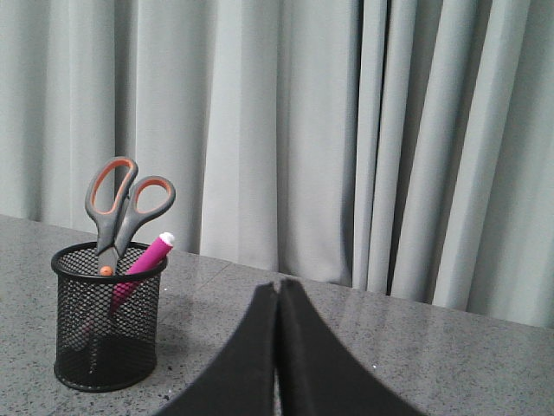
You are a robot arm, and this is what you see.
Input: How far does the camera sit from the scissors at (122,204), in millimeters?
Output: The scissors at (122,204) sits 409 millimeters from the camera.
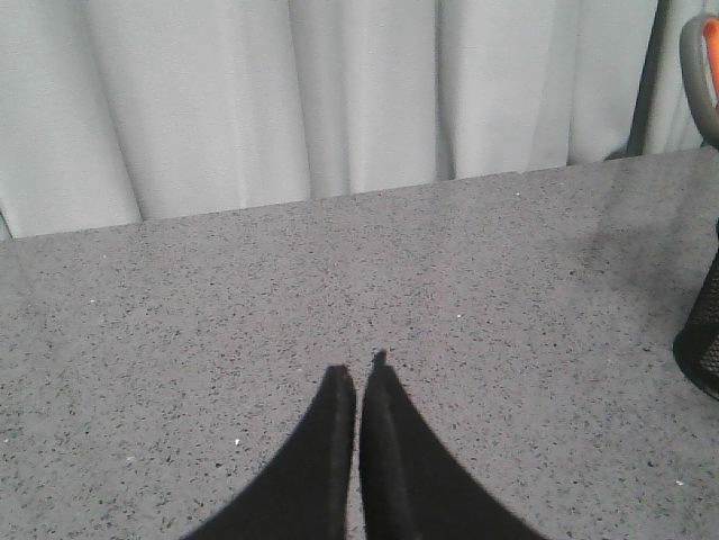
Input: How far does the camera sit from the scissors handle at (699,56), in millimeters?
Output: The scissors handle at (699,56) sits 200 millimeters from the camera.
